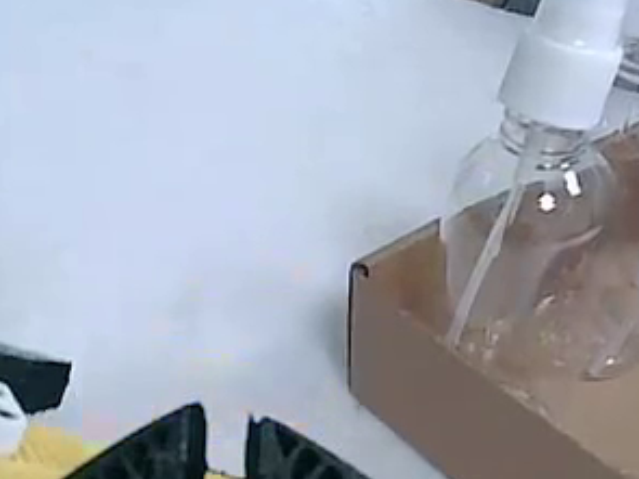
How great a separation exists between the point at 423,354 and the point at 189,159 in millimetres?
229

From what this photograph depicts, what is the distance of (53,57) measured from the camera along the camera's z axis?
0.543m

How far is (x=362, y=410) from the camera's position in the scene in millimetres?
312

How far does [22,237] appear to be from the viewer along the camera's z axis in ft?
1.327

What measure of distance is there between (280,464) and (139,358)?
8.96 inches

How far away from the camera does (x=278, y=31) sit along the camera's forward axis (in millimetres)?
575

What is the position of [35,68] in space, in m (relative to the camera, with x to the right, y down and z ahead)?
(-0.153, -0.092, 0.533)

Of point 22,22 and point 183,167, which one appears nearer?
point 183,167

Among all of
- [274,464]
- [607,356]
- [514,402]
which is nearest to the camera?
[274,464]

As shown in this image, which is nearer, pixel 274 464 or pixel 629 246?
pixel 274 464

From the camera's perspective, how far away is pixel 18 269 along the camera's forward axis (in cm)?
38.6

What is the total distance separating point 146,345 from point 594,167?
0.577 feet

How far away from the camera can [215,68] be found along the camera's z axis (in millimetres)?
535

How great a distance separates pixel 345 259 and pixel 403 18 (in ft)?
0.798

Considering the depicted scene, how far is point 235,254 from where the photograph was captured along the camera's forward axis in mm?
392

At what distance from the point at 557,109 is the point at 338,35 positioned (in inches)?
14.10

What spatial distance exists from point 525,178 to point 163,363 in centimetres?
15.7

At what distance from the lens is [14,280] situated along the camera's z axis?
0.379m

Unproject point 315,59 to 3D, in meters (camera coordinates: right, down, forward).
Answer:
(-0.003, -0.097, 0.543)

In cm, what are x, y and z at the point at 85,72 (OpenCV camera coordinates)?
(-12.6, -8.9, 53.1)

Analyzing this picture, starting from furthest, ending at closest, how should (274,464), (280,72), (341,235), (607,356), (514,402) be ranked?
(280,72) > (341,235) > (607,356) > (514,402) > (274,464)

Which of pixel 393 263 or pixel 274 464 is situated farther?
pixel 393 263

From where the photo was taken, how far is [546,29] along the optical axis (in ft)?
0.718
